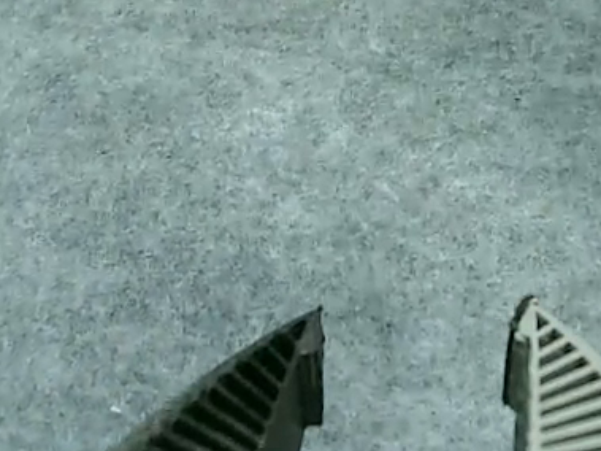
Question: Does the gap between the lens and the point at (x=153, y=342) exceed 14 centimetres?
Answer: Yep.

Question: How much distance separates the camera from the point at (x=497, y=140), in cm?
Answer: 18.8 centimetres.

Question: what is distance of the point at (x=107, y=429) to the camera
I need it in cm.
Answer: 18.8 centimetres.

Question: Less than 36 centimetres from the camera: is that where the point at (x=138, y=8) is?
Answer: Yep.

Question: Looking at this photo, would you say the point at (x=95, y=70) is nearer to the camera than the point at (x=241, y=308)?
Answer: Nope.

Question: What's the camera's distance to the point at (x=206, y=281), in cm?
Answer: 19.6 centimetres.

